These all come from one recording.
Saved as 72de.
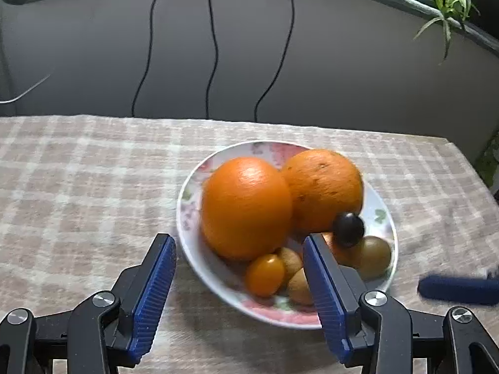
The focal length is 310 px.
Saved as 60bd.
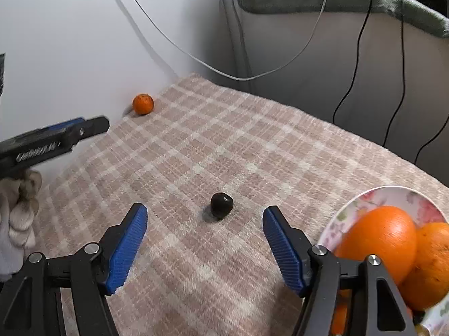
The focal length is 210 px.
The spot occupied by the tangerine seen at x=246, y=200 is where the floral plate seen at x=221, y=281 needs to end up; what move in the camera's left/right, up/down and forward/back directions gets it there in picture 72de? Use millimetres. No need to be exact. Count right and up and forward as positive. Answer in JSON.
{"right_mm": 16, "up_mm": 52, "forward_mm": 2}
